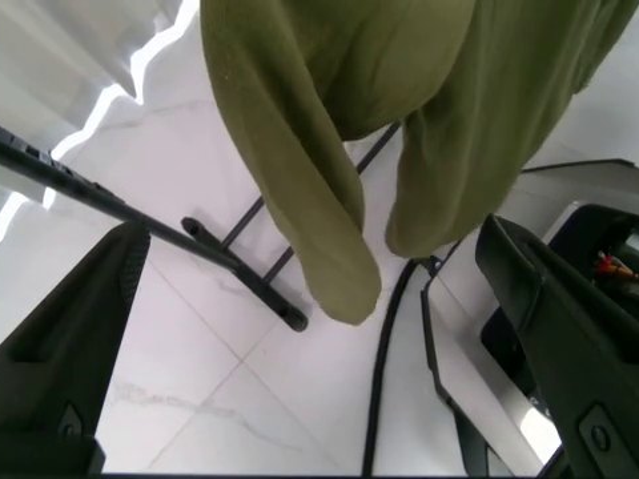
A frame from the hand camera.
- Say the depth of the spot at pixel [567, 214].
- 27.0 in
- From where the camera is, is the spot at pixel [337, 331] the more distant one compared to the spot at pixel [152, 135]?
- No
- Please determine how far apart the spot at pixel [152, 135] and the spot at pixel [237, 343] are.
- 25.0 in
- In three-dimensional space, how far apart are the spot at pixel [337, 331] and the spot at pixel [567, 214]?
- 19.5 in
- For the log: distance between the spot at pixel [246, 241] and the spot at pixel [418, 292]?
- 16.4 in
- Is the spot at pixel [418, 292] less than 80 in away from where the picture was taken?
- Yes
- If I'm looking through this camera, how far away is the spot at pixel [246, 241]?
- 41.4 in
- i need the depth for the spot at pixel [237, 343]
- 39.0 in
